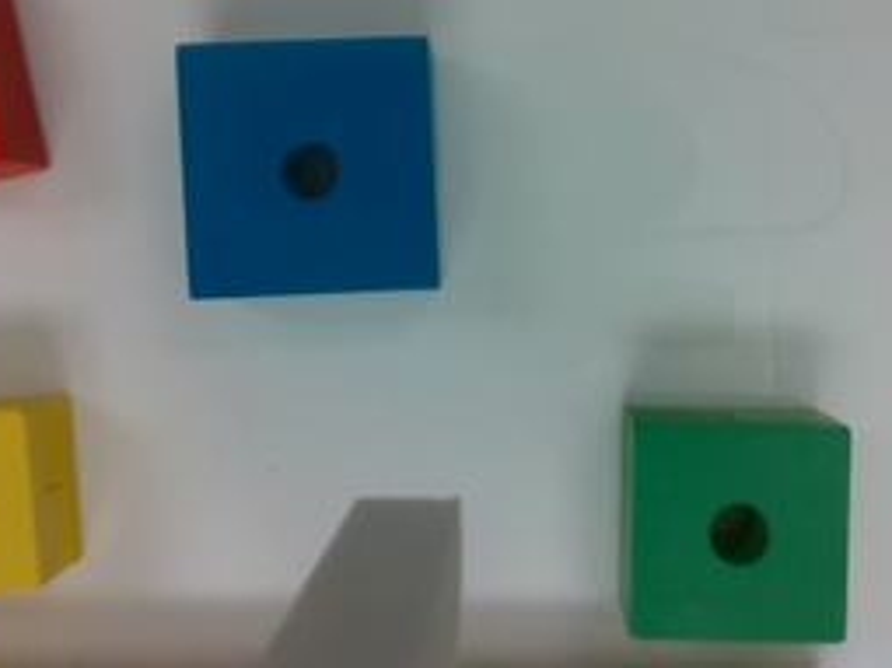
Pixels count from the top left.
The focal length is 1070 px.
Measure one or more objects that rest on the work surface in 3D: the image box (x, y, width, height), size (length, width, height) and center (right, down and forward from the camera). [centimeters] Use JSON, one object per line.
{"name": "blue cube", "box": [178, 38, 263, 259], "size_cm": [6.8, 6.8, 2.9], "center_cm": [-3.6, -4.7, 30.7]}
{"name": "green cube", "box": [623, 409, 227, 235], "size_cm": [6.2, 6.1, 3.1], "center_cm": [8.0, 5.1, 31.0]}

